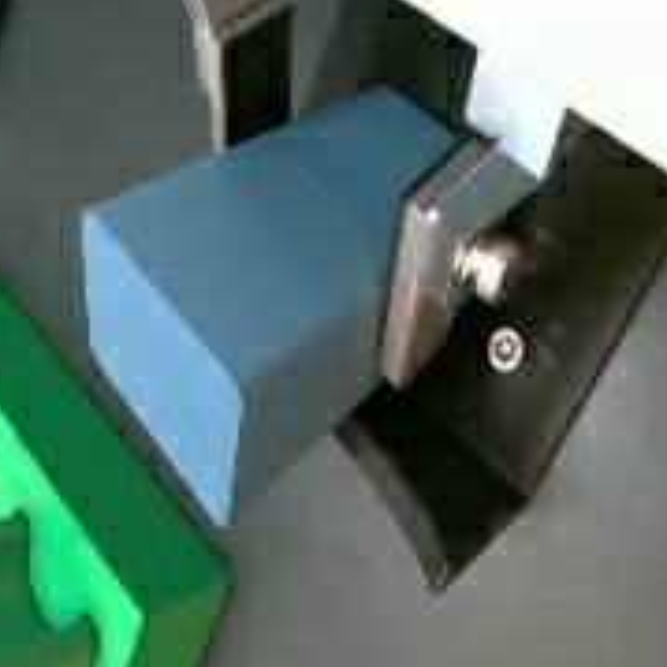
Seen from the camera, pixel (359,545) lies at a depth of 8 inches.
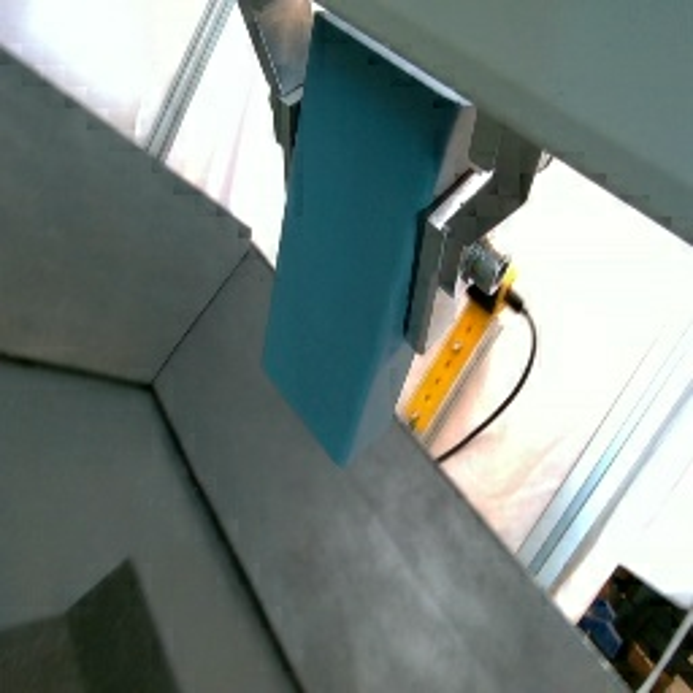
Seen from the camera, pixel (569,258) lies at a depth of 20 inches.
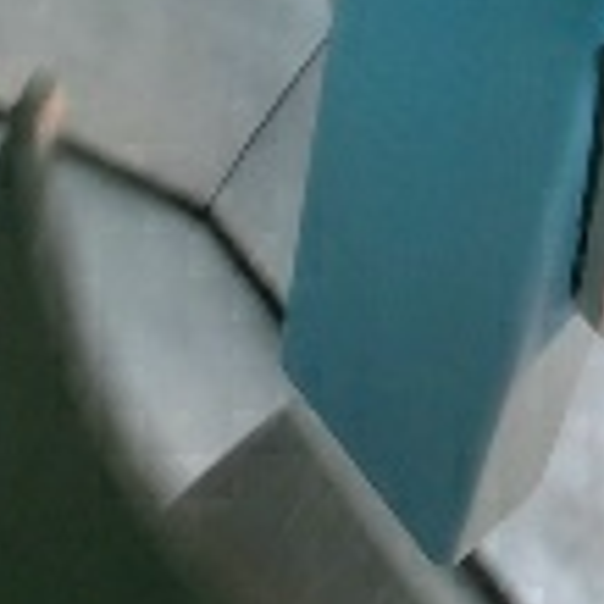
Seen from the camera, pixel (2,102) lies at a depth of 16 inches.
